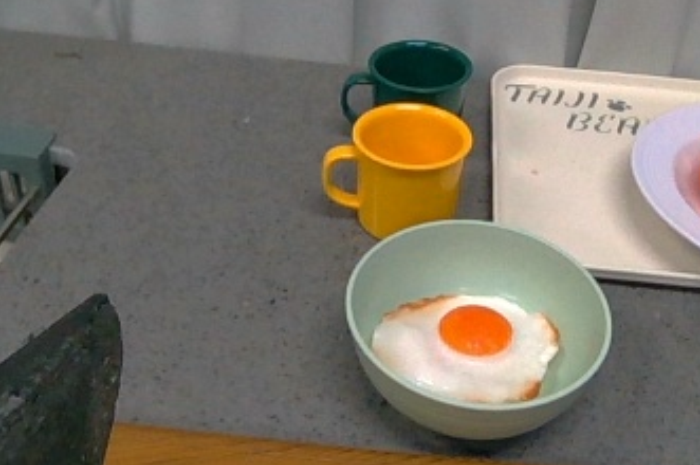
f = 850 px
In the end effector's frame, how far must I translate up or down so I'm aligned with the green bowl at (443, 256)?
8.5 in down
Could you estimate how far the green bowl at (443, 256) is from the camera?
19.0 in
